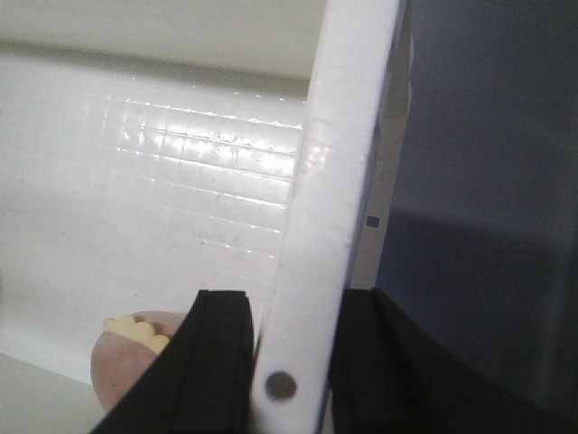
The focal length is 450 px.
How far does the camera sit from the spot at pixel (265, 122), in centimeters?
32.6

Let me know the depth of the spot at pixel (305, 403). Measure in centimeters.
8.6

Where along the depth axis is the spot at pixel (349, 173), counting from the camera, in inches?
3.6

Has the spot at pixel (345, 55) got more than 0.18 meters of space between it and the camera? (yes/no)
No.

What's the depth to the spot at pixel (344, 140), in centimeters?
9.2

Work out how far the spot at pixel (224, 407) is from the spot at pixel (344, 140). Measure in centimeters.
5.5

